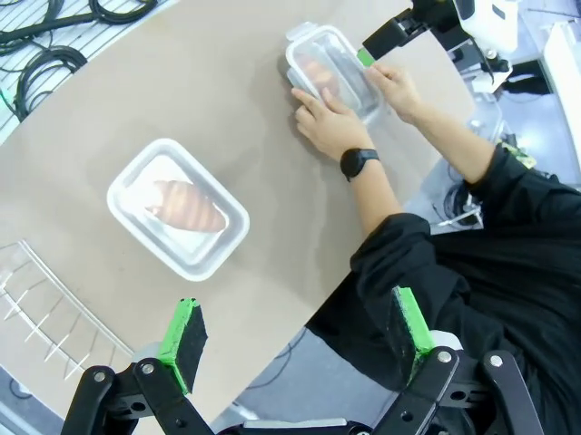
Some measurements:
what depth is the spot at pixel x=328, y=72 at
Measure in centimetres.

54.1 centimetres

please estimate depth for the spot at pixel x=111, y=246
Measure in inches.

17.8 inches

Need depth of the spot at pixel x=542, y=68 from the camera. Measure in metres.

1.413 metres

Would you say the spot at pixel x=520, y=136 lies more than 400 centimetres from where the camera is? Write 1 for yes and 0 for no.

0

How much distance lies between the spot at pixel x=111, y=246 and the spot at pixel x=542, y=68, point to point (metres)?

2.257 metres

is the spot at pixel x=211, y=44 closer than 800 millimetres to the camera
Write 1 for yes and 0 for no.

1

